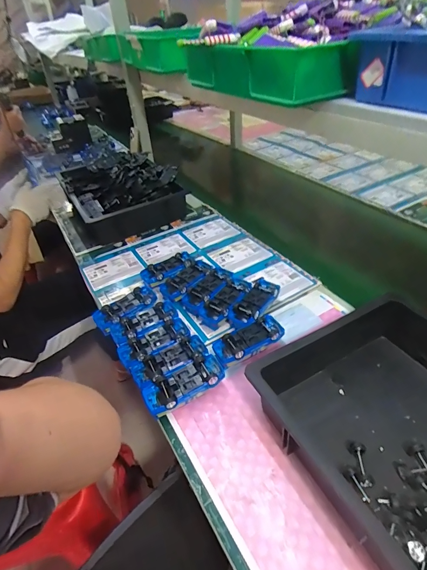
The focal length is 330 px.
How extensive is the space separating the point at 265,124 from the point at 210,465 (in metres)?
1.854

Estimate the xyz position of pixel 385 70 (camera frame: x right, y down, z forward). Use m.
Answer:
(0.254, -0.315, 0.486)

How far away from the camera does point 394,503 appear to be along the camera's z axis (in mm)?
390

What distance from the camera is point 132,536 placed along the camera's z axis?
20.28 inches

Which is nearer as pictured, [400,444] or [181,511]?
[400,444]

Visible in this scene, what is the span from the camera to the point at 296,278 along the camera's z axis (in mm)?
755

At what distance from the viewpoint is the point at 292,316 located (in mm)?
668

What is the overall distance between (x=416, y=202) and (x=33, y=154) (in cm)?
199.1

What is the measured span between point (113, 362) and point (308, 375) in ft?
3.558

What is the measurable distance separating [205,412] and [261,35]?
2.117ft

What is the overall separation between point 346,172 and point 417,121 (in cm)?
87.1

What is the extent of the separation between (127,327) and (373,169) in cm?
111.7

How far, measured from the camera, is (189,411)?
0.527 metres

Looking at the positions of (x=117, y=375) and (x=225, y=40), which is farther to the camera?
(x=117, y=375)

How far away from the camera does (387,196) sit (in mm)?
1065

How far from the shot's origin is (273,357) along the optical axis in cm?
47.9

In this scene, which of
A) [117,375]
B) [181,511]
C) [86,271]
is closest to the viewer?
[181,511]

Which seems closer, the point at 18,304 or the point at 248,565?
the point at 248,565

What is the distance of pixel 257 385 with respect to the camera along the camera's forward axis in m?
0.456

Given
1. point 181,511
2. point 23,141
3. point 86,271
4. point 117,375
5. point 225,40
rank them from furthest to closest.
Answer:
point 23,141 > point 117,375 > point 86,271 > point 225,40 > point 181,511

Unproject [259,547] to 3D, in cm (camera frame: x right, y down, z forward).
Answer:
(5.3, 30.7, 38.8)

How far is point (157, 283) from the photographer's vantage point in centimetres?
74.7

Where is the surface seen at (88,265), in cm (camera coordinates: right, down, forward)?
(-34.2, -5.2, 89.9)
